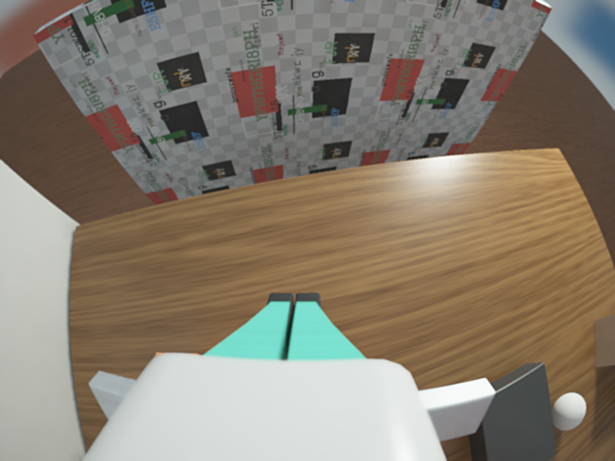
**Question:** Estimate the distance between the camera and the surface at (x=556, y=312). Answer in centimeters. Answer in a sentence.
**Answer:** It's about 23.7 cm away.

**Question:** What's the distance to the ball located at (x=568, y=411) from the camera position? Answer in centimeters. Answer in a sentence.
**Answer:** It's 16.1 cm away.

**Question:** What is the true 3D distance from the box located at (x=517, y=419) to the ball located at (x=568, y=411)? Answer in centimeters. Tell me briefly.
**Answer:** Close to 7.8 cm.

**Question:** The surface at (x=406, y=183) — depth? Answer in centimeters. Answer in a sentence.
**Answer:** That's 29.8 cm.

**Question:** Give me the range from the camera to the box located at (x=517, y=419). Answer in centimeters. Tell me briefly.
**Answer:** 16.9 cm from the camera.

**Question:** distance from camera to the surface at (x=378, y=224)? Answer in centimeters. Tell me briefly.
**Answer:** About 27.7 cm from the camera.

